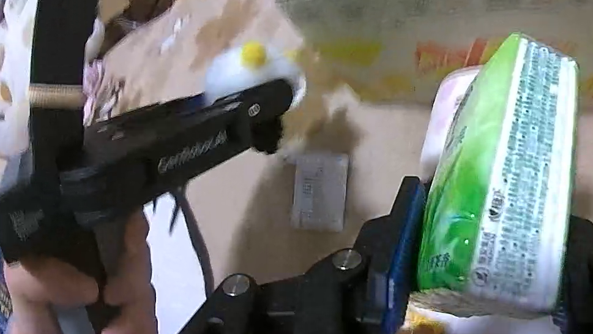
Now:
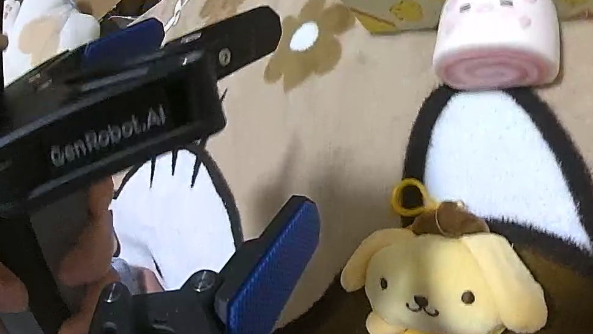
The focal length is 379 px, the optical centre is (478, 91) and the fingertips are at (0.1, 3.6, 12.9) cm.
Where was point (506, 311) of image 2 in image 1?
out of view
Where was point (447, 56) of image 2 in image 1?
[436, 157]
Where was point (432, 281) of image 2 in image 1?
out of view
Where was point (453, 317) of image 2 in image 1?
out of view
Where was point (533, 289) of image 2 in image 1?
out of view
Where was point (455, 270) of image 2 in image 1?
out of view
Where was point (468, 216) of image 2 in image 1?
out of view
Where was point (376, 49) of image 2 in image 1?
[365, 117]
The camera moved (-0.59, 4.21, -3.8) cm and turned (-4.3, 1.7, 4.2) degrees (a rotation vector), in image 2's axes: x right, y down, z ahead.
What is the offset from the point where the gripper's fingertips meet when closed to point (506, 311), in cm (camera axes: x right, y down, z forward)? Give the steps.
Same point in image 1: out of view, so can't triangulate
Depth: about 15.5 cm
Right of the camera: about 1.3 cm
Down from the camera: about 10.2 cm
From the fingertips = (right, down, depth) - fingertips = (1.3, 10.2, 15.5) - (0.1, 3.6, 12.9) = (1.2, 6.6, 2.6) cm
Would the fingertips close on that exact spot? no
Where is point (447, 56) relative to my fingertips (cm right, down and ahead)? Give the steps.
Same point in image 1: (436, 157)
Lens distortion: small
Corrected for the turn = (436, 157) rotated by (4.3, -1.7, -4.2) degrees = (429, 131)
Shift in y = 131 - 56 = 75 px
Pixels from centre = 131 - 91 = 40 px
Depth = (focal length * move down - pixels from centre * move ahead) / shift = (379 * 4.21 - 40 * (-3.8)) / 75 = (1595.59 - (-152)) / 75 = 1747.59 / 75 = 23.3 cm
Right of the camera = (x - centre x) * depth / focal length = (447 - 478) * 23.3 / 379 = -1.9 cm
Down from the camera = (y - centre y) * depth / focal length = (56 - 91) * 23.3 / 379 = -2.2 cm
From the fingertips = (right, down, depth) - fingertips = (-1.9, -2.2, 23.3) - (0.1, 3.6, 12.9) = (-2.0, -5.8, 10.4) cm
Would the fingertips close on that exact spot? no
